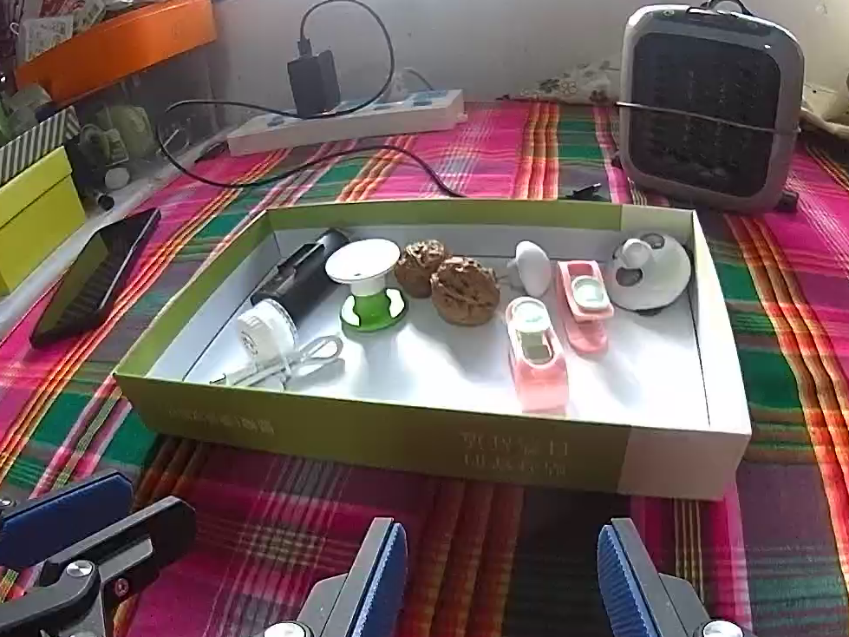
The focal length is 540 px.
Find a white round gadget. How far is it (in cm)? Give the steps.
Location: (648, 272)
Edge pixels: (634, 237), (661, 308)
Size in pixels = √((661 - 634)² + (308 - 237)²) = 76 px
Real size ≈ 3.5 cm
Distance = focal length × real size / size in pixels = 540 × 3.5 / 76 = 24.9 cm
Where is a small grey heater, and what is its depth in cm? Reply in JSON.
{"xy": [710, 84], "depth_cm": 26.3}
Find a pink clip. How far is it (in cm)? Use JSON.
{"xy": [585, 307], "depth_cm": 21.1}
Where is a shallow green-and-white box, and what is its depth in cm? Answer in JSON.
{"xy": [643, 448], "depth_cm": 15.6}
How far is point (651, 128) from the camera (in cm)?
30.1
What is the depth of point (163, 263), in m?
0.325
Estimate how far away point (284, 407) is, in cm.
17.0
